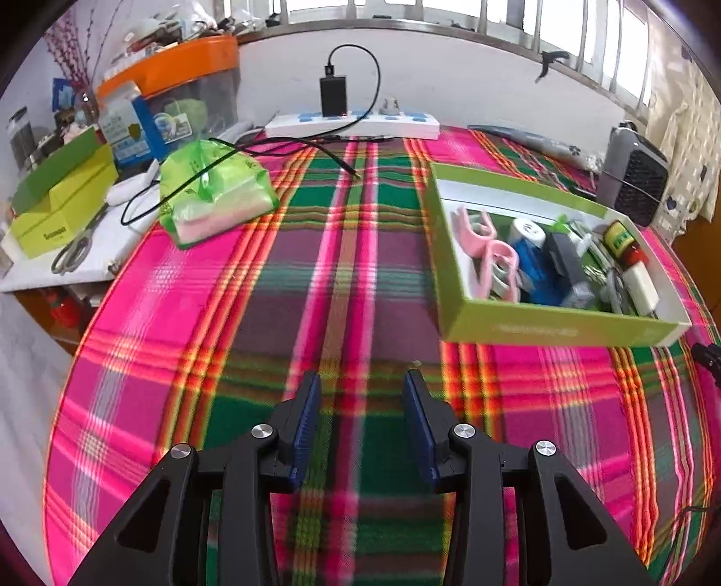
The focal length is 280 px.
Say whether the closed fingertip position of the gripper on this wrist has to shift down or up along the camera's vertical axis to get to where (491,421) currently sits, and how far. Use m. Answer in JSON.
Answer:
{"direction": "down", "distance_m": 0.019}

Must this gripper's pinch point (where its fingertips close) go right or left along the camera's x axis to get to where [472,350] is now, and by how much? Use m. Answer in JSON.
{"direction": "right", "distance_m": 0.060}

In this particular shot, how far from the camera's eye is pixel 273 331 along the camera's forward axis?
0.146 metres

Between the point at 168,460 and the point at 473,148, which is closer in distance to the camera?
the point at 168,460

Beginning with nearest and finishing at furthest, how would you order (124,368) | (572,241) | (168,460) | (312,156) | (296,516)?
(168,460) → (296,516) → (124,368) → (572,241) → (312,156)

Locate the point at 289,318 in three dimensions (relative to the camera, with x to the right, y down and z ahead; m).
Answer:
(-0.039, 0.006, 0.151)

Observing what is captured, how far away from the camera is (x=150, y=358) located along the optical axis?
132mm

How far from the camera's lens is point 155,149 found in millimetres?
342

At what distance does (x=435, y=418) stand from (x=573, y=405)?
0.326 ft

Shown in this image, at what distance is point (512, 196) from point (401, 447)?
8.64 inches

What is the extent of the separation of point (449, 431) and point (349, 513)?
0.189 ft

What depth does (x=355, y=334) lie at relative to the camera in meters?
0.144

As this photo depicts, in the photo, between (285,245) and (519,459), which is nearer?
(519,459)

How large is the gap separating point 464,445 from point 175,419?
0.134m

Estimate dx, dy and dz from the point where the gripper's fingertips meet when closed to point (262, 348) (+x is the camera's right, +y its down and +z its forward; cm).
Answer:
(-5.1, -1.3, 0.9)

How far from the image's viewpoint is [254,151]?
31.7 centimetres

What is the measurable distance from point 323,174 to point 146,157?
38.8cm

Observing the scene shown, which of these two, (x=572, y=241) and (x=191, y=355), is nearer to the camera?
(x=191, y=355)

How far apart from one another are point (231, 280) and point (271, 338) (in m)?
0.058

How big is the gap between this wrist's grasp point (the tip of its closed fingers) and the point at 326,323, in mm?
36

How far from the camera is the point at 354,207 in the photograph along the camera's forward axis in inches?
8.44

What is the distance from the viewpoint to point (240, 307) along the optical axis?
15.6cm

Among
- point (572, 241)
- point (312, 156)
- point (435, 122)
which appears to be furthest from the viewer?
point (435, 122)

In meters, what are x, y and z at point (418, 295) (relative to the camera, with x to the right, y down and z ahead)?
(0.034, -0.006, 0.159)

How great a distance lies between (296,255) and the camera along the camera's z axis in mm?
183

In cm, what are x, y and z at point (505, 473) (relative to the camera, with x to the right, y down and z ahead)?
(4.2, 4.8, 6.2)

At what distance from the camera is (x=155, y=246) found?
0.648ft
